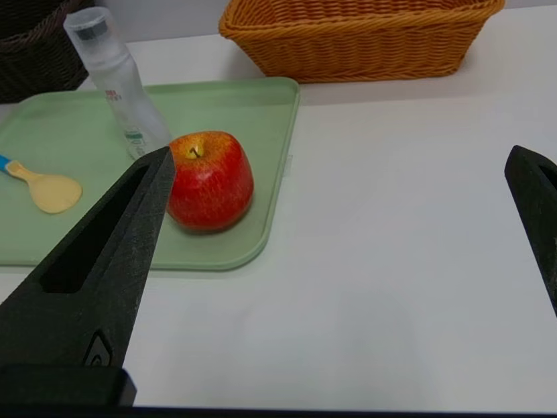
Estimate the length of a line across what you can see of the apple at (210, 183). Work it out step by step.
Real size ≈ 8.1 cm
Edge pixels: (210, 232), (212, 130)
Size in the image = √((212 - 210)² + (232 - 130)²) = 102 px
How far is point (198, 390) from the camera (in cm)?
27.4
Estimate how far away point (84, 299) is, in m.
0.071
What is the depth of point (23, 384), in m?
0.055
